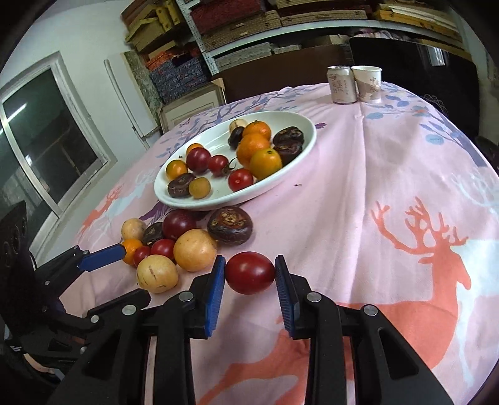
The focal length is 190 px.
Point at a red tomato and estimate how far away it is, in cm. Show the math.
Position in the image: (250, 272)
Opposite edges: (249, 251), (249, 294)
Apparent size = 294 - 251 = 43 px
Real size ≈ 2.8 cm
Distance from the camera = focal length × real size / apparent size = 190 × 2.8 / 43 = 12.4 cm
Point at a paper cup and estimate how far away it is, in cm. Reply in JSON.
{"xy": [368, 76], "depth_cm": 27.4}
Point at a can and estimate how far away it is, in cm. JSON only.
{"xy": [340, 76], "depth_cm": 30.9}
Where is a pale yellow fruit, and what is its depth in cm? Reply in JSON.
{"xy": [156, 272], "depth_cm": 15.6}
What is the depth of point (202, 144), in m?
0.360
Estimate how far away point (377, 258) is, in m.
0.124
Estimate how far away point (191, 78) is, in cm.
120.0
